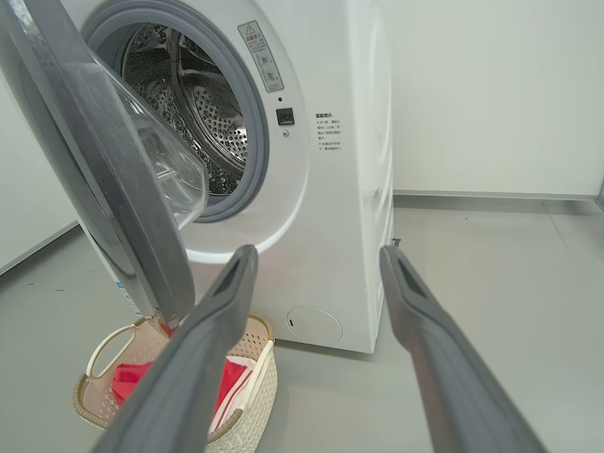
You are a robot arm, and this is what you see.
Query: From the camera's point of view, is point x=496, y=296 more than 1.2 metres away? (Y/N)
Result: N
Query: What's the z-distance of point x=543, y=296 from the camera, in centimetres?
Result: 64.4 centimetres
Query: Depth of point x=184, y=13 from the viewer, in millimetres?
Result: 375 millimetres
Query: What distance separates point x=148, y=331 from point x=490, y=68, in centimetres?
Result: 98.1 centimetres
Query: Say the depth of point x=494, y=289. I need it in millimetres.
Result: 686 millimetres
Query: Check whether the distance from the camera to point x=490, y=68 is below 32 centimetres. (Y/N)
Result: N
